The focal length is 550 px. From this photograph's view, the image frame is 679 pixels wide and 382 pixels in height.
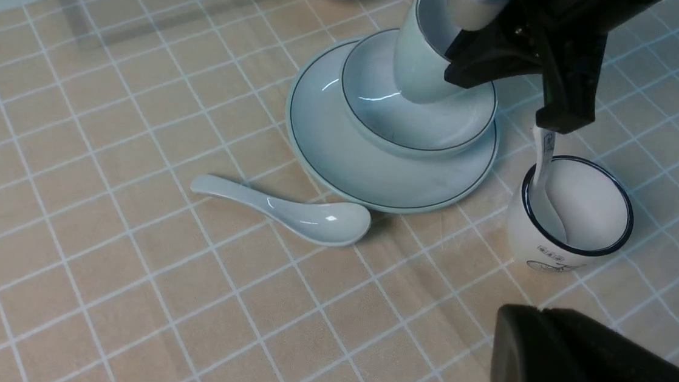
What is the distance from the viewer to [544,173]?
15.20 inches

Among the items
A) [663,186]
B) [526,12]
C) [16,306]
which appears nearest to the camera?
[526,12]

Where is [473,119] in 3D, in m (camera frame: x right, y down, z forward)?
(0.110, -0.059, 0.452)

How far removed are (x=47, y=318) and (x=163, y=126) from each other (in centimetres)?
17.2

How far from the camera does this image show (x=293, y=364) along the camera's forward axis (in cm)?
37.6

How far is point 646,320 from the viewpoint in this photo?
42.1 cm

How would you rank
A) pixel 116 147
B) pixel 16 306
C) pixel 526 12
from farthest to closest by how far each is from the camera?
1. pixel 116 147
2. pixel 16 306
3. pixel 526 12

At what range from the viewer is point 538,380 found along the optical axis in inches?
3.40

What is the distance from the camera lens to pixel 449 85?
1.278ft

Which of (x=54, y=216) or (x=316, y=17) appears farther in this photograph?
(x=316, y=17)

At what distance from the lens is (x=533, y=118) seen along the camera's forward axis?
50.7 centimetres

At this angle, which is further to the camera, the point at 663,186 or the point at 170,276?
the point at 663,186

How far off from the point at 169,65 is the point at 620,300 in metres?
0.422

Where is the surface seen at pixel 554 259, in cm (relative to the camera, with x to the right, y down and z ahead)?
(14.4, 4.6, 36.9)

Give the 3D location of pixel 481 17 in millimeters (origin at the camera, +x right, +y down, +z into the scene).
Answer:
(75, -91, 292)

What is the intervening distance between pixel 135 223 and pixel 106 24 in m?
0.205

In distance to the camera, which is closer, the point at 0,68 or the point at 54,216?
the point at 54,216

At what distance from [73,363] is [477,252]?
0.300 meters

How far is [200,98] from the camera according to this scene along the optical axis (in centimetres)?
47.5

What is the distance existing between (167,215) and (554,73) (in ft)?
0.940

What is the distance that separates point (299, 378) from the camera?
37.2cm

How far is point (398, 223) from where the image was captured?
1.436 feet

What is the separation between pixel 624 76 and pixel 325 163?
1.056ft
